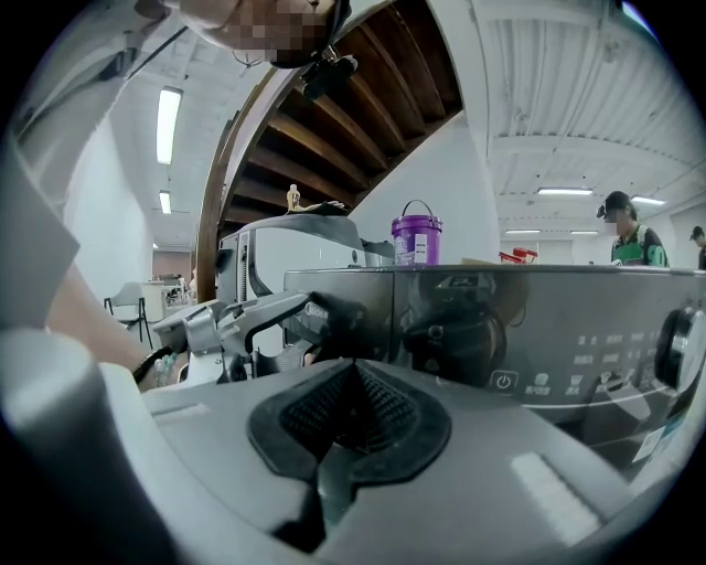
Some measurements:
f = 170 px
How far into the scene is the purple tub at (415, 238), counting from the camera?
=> approximately 46.5 cm
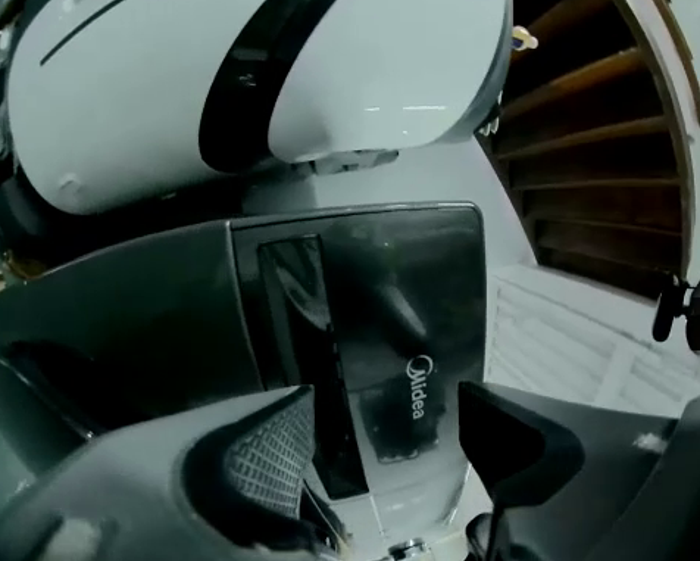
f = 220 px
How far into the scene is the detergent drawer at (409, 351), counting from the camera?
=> approximately 11.4 cm
